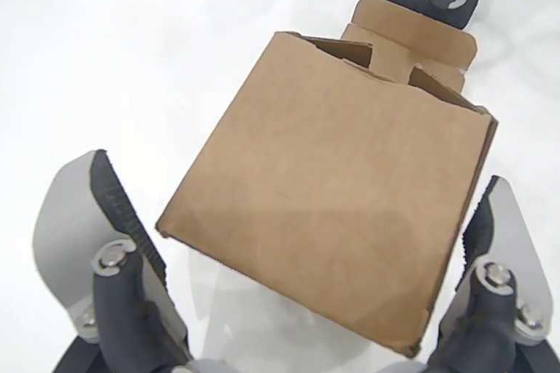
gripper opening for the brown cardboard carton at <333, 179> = 8.1 centimeters
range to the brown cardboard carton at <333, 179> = 10.6 centimeters
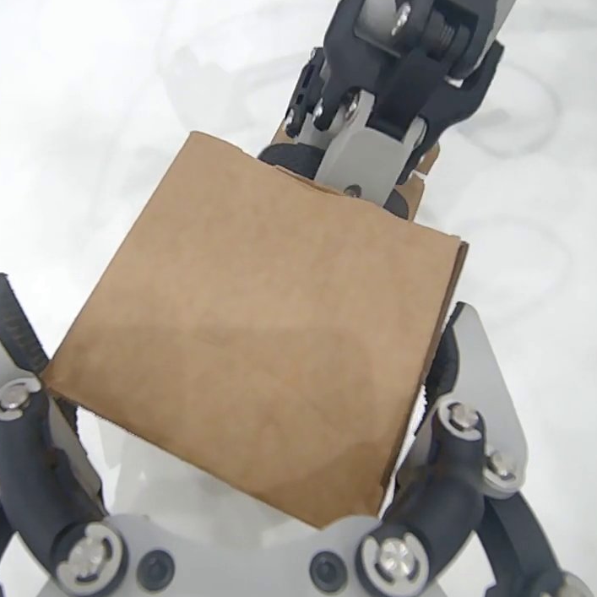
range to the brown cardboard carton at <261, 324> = 9.8 centimeters
